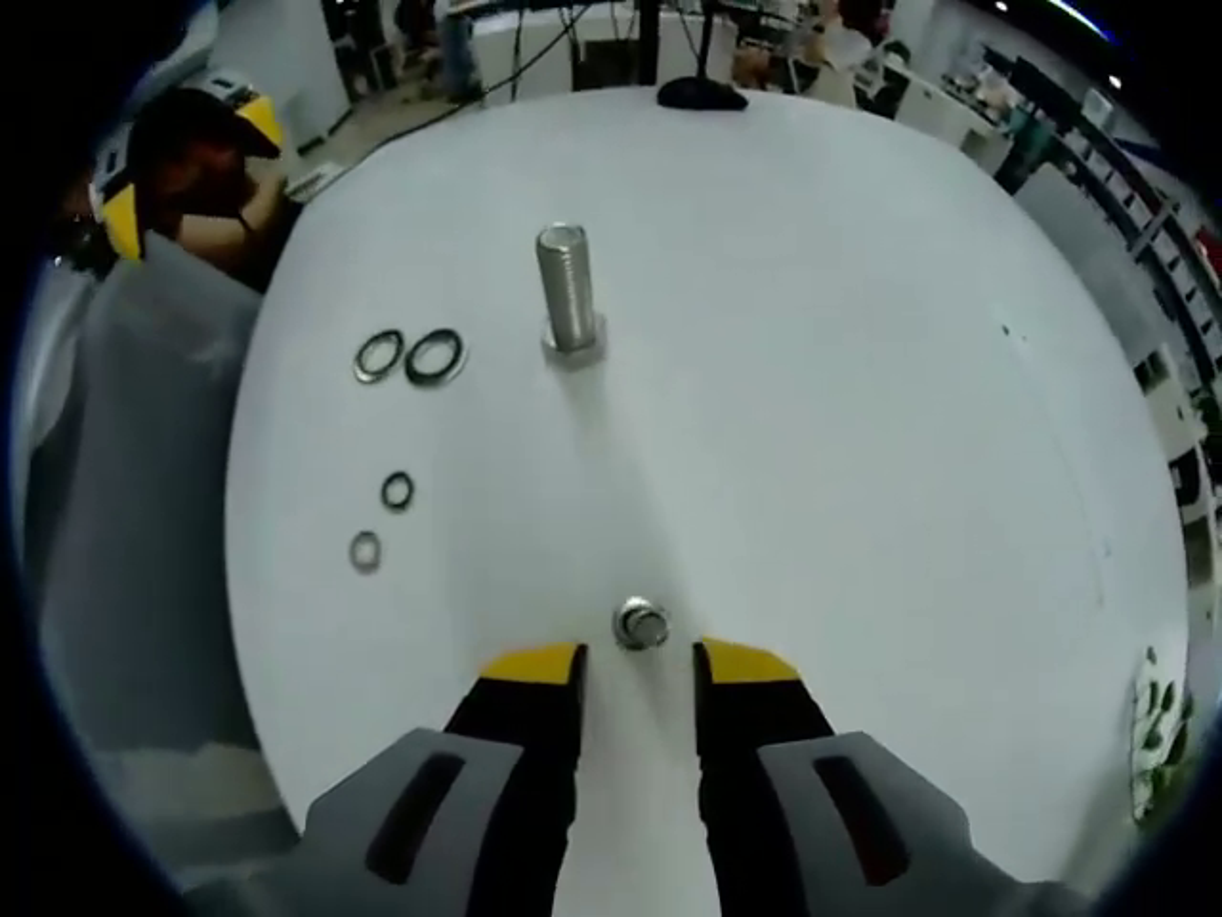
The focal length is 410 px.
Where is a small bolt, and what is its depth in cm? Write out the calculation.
Position in the image: (640, 623)
Endpoints: (615, 623), (667, 623)
Apparent span = 667 - 615 = 52 px
Real span: about 2.0 cm
Depth = focal length * real span / apparent span = 410 * 2.0 / 52 = 15.8 cm
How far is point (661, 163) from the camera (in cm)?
26.4
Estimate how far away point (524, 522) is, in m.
0.160
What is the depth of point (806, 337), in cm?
19.7
